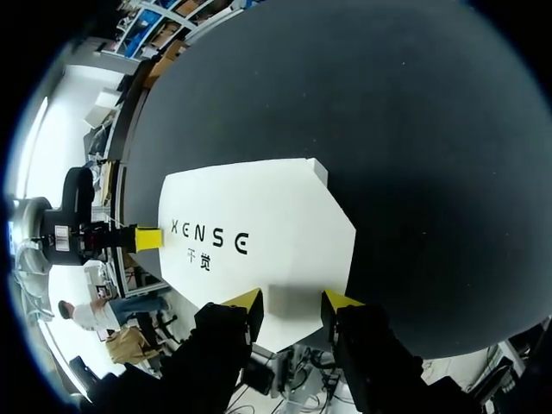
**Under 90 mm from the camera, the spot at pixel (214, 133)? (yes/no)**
No

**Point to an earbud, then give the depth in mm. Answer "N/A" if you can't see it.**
N/A

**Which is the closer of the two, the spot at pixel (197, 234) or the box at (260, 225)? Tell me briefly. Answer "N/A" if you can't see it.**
The box at (260, 225) is closer.

